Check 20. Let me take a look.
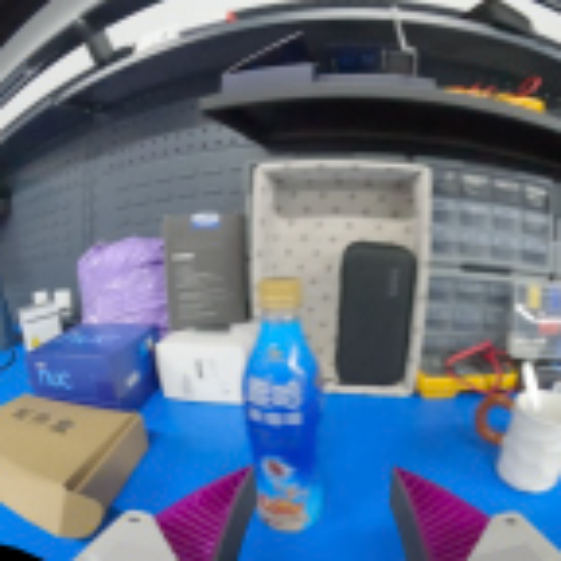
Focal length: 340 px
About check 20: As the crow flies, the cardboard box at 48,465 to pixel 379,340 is 46.0cm.
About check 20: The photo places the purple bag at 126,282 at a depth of 59.7cm.
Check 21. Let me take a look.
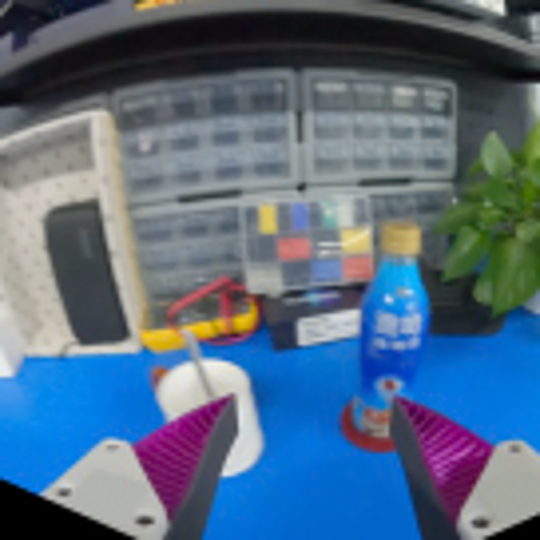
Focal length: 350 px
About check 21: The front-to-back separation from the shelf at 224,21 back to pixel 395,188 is 20.8cm.
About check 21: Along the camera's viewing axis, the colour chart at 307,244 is 50.6cm out.
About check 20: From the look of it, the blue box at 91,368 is 41.6cm from the camera.
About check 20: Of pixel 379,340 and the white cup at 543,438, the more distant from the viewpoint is pixel 379,340.
